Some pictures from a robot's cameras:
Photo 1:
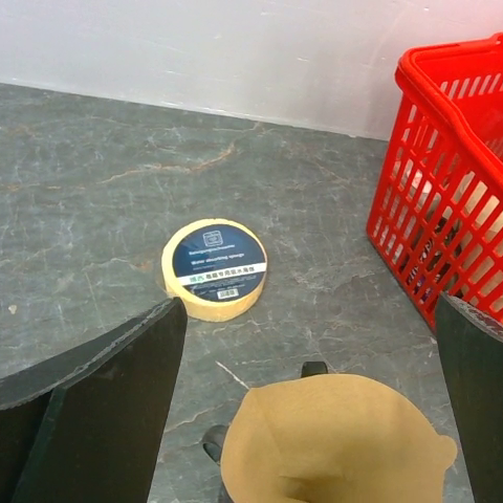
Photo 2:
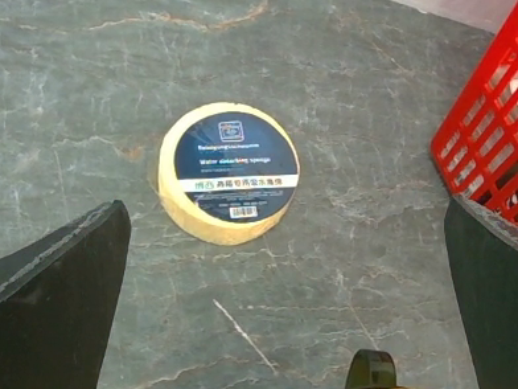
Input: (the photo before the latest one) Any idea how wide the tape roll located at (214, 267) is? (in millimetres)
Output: 104
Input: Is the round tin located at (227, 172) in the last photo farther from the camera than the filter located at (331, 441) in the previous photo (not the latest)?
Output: Yes
